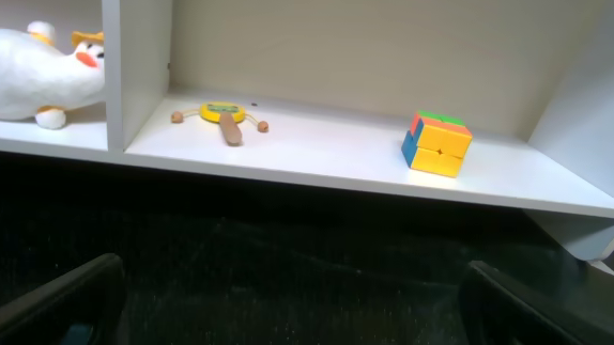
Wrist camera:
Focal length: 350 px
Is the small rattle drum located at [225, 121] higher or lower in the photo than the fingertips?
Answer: In the photo, the small rattle drum located at [225, 121] appears higher than the fingertips.
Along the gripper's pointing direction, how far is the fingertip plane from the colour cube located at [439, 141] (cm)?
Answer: Estimated 25.4 cm.
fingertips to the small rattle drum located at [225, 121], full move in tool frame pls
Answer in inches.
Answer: Shift 3.1 in to the left, 2.9 in down and 11.0 in forward.
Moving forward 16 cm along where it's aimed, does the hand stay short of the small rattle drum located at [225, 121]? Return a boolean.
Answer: True
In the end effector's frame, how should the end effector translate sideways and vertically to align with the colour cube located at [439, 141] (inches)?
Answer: Aligning the claw with the colour cube located at [439, 141] in the tool frame takes 5.8 in to the right and 3.3 in down.
